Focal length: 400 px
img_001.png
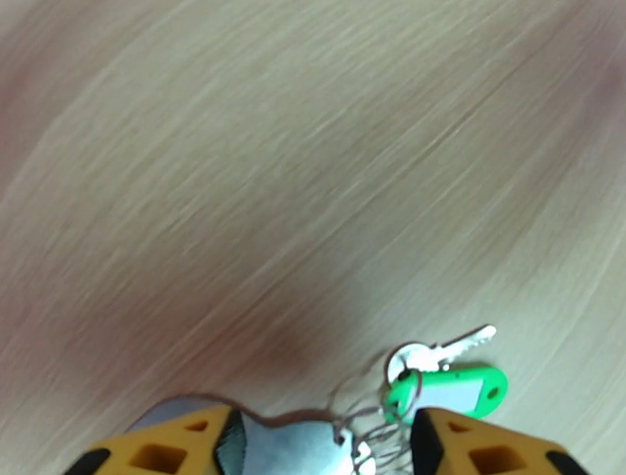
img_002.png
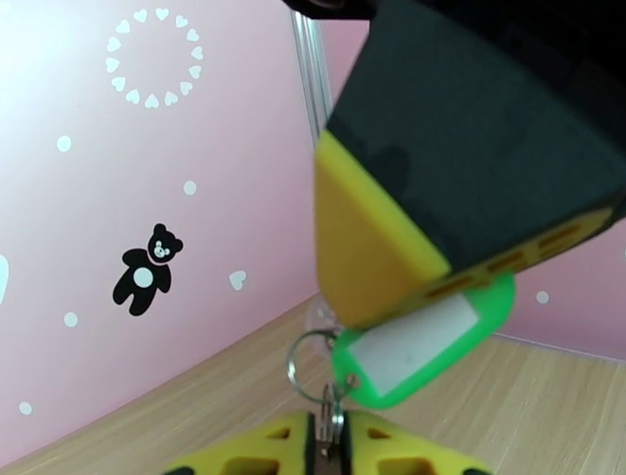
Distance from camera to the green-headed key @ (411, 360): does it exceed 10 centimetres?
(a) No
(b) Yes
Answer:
(a) No
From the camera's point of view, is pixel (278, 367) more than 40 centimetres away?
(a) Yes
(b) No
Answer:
(a) Yes
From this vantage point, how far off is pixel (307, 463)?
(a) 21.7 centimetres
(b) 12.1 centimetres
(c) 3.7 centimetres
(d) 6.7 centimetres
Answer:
(d) 6.7 centimetres
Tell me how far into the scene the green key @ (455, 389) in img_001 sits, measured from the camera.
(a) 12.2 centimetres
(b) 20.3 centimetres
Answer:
(a) 12.2 centimetres
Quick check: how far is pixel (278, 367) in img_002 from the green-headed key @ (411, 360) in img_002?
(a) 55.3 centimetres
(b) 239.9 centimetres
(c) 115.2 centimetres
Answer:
(a) 55.3 centimetres
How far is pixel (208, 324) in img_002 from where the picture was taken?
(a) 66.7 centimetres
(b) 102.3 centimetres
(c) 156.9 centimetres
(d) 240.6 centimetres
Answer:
(a) 66.7 centimetres
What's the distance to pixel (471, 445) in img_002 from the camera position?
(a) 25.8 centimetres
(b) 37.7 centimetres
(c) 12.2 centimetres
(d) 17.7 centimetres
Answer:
(b) 37.7 centimetres
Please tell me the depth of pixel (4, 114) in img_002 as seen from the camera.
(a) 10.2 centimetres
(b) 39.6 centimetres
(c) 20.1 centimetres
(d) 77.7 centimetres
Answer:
(b) 39.6 centimetres
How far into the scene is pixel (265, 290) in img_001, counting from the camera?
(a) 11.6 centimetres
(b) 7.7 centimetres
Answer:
(a) 11.6 centimetres
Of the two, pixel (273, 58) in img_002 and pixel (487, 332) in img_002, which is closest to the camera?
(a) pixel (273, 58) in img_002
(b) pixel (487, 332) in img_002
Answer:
(b) pixel (487, 332) in img_002
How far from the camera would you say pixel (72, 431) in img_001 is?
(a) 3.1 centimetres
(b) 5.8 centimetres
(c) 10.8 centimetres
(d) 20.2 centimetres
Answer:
(c) 10.8 centimetres
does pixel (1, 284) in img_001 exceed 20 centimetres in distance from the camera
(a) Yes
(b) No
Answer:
(b) No
